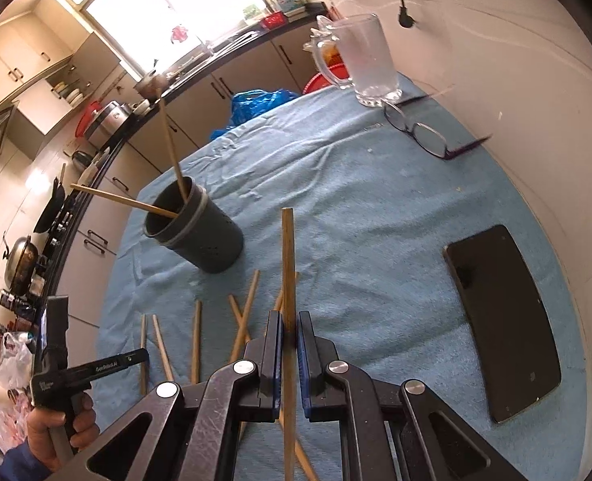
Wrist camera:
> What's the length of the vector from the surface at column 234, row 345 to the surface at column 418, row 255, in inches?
8.1 inches.
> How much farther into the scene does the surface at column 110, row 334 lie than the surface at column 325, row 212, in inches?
2.4 inches.
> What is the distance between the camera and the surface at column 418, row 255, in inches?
8.2 inches.
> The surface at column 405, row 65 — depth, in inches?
21.6 inches.
